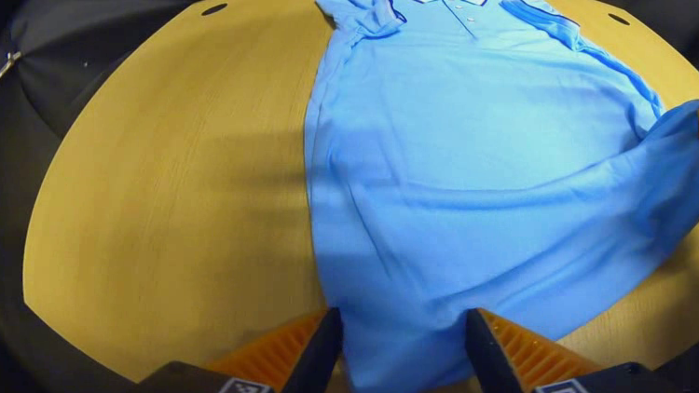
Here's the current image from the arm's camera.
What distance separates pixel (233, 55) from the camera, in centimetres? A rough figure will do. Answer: Approx. 30 centimetres
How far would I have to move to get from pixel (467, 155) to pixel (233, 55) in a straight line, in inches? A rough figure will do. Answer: Approx. 12 inches
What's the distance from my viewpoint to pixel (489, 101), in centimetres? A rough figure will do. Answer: Approx. 21 centimetres
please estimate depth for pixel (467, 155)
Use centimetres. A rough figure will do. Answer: Approx. 18 centimetres
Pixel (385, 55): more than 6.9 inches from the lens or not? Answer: Yes
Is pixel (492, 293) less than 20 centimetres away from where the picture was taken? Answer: Yes
